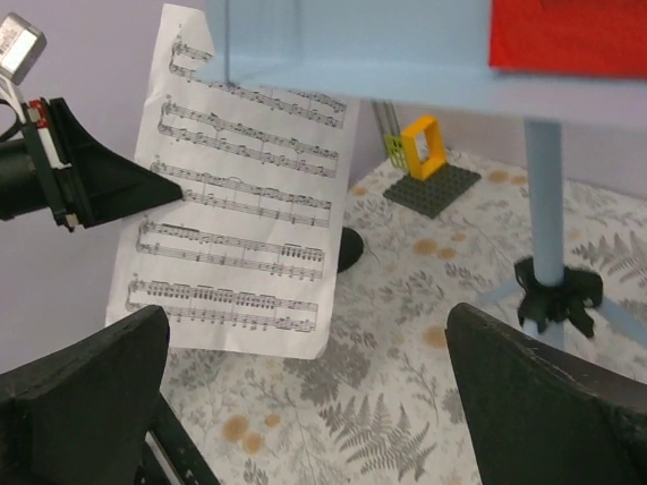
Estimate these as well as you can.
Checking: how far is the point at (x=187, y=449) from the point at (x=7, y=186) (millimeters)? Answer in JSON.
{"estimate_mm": 456}
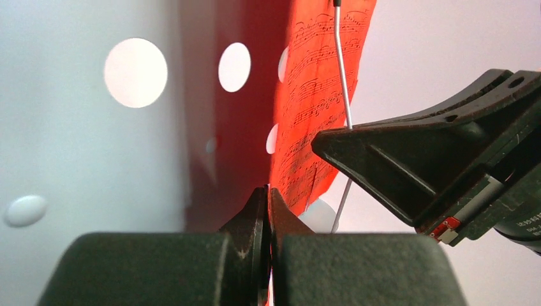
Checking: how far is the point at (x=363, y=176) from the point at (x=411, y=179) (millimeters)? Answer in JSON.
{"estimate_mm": 28}
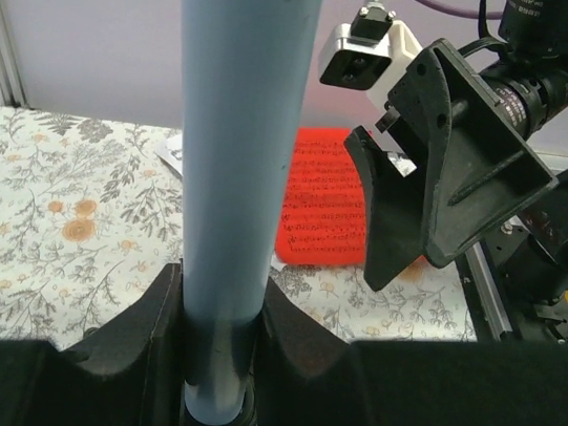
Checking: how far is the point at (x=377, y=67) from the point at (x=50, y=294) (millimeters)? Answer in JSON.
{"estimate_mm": 395}
